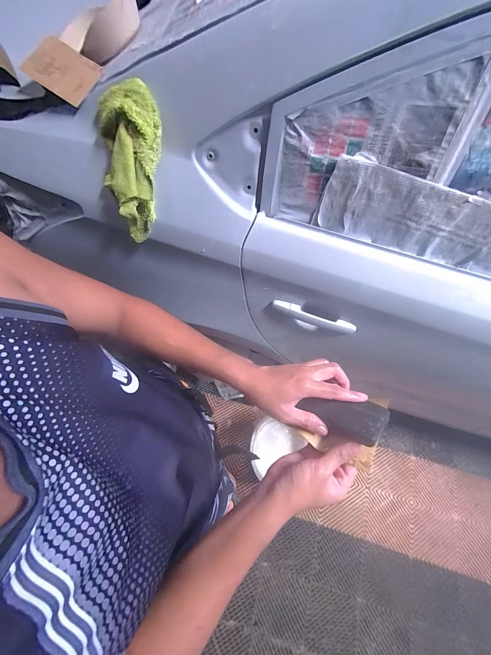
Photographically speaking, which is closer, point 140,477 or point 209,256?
point 140,477

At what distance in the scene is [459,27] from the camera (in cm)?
33.1

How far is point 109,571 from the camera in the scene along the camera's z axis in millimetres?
207

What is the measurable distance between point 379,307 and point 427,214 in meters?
0.19

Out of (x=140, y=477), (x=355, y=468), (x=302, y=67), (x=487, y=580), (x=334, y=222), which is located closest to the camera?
(x=140, y=477)

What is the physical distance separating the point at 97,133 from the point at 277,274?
0.47 metres

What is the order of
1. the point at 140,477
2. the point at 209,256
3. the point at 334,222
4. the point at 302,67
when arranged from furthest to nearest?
1. the point at 209,256
2. the point at 334,222
3. the point at 302,67
4. the point at 140,477

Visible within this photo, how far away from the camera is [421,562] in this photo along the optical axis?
1.05 m

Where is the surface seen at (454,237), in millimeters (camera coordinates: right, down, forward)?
(379, -162, 474)

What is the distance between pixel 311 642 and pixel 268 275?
1335 millimetres

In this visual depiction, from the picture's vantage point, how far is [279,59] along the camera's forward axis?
0.40 metres

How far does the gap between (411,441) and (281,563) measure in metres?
0.80

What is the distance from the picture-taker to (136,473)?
288mm

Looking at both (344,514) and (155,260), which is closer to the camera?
(155,260)

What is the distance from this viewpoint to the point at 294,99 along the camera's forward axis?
0.42 m

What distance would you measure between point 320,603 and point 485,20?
62.86 inches

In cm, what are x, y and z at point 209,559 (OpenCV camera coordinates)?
(-4.3, 27.5, 31.0)

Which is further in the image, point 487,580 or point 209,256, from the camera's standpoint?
point 487,580

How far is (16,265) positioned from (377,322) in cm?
63.4

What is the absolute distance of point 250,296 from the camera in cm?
65.5

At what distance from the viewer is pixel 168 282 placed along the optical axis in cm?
71.0

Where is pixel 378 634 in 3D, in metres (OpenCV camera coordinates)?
(0.490, 1.126, 0.959)

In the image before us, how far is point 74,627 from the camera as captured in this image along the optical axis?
0.567ft
